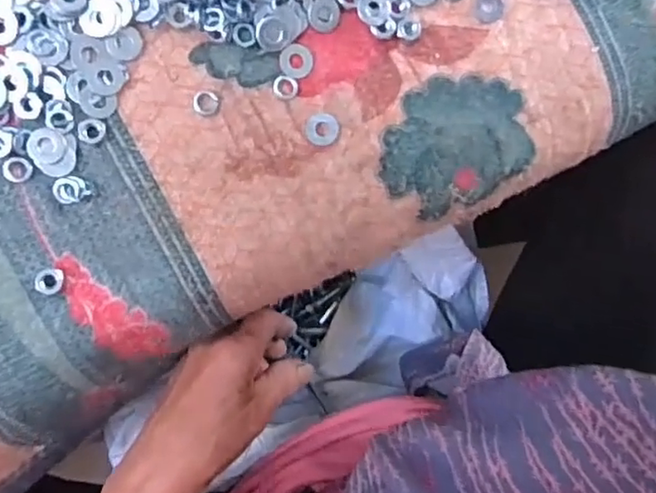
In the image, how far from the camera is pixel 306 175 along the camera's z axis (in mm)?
351

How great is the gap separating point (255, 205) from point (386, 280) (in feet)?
0.753

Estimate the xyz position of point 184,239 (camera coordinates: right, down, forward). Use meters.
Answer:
(-0.078, -0.004, 0.335)

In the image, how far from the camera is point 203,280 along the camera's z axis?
0.338m

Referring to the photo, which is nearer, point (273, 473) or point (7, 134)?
point (7, 134)

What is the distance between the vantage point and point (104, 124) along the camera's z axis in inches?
12.87

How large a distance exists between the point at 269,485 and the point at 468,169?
0.766 ft

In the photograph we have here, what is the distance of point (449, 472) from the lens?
11.72 inches

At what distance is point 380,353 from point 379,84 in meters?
0.278

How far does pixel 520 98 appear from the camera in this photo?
37.1cm

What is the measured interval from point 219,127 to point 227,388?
0.149m

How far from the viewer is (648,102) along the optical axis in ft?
1.287

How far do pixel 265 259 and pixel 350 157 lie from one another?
0.248 ft

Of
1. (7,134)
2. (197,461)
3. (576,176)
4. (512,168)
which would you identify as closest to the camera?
(7,134)

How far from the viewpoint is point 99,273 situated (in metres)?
0.325

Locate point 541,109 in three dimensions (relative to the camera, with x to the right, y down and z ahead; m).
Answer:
(0.128, -0.083, 0.376)

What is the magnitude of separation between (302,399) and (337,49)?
1.036 feet

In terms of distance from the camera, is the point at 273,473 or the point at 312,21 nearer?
the point at 312,21

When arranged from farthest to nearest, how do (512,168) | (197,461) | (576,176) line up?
(576,176) > (512,168) > (197,461)

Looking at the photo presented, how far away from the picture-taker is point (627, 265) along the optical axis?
0.504m

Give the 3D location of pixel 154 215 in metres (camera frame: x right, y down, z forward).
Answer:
(-0.093, -0.017, 0.333)

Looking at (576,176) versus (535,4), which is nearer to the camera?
(535,4)

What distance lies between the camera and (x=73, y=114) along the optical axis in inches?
12.72
